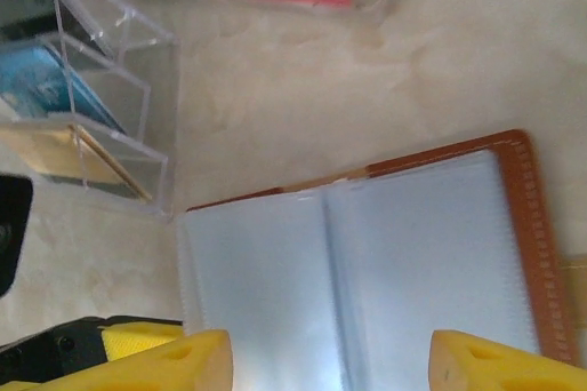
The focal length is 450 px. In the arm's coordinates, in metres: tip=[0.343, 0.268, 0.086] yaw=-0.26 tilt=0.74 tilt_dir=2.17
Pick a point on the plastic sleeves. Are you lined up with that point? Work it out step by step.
Plastic sleeves: at (420, 260)
Spot straight below the gripper: (444, 290)
Gap right in the picture: about -0.009 m
Gap up in the picture: about 0.009 m
Picture right, in the arm's axes = (cos(yaw), sin(yaw)) = (cos(-0.26), sin(-0.26)) = (0.966, -0.257)
Picture up, in the arm's axes = (-sin(yaw), cos(yaw)) = (0.257, 0.966)
Move = gap right * picture right + gap up * picture up = -0.009 * (0.966, -0.257) + 0.009 * (0.257, 0.966) = (-0.006, 0.011) m
Target = tip + move = (0.343, 0.268) + (-0.006, 0.011) = (0.337, 0.279) m
Length of the move = sqrt((-0.006)^2 + 0.011^2) = 0.013 m
Lined up (within 0.02 m)? 0.013 < 0.02, so yes
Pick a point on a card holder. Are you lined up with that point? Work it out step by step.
Card holder: at (537, 247)
Spot straight below the gripper: (444, 290)
Gap right in the picture: about 0.028 m
Gap up in the picture: about 0.016 m
Picture right, in the arm's axes = (cos(yaw), sin(yaw)) = (cos(-0.26), sin(-0.26)) = (0.966, -0.257)
Picture up, in the arm's axes = (-sin(yaw), cos(yaw)) = (0.257, 0.966)
Move = gap right * picture right + gap up * picture up = 0.028 * (0.966, -0.257) + 0.016 * (0.257, 0.966) = (0.031, 0.008) m
Target = tip + move = (0.343, 0.268) + (0.031, 0.008) = (0.374, 0.276) m
Length of the move = sqrt(0.031^2 + 0.008^2) = 0.032 m
Lined up (within 0.02 m)? 0.032 >= 0.02, so no
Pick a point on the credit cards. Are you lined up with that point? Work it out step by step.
Credit cards: at (45, 93)
Spot straight below the gripper: (444, 290)
Gap right in the picture: about -0.188 m
Gap up in the picture: about 0.081 m
Picture right, in the arm's axes = (cos(yaw), sin(yaw)) = (cos(-0.26), sin(-0.26)) = (0.966, -0.257)
Picture up, in the arm's axes = (-sin(yaw), cos(yaw)) = (0.257, 0.966)
Move = gap right * picture right + gap up * picture up = -0.188 * (0.966, -0.257) + 0.081 * (0.257, 0.966) = (-0.161, 0.127) m
Target = tip + move = (0.343, 0.268) + (-0.161, 0.127) = (0.182, 0.395) m
Length of the move = sqrt((-0.161)^2 + 0.127^2) = 0.205 m
Lined up (within 0.02 m)? 0.205 >= 0.02, so no
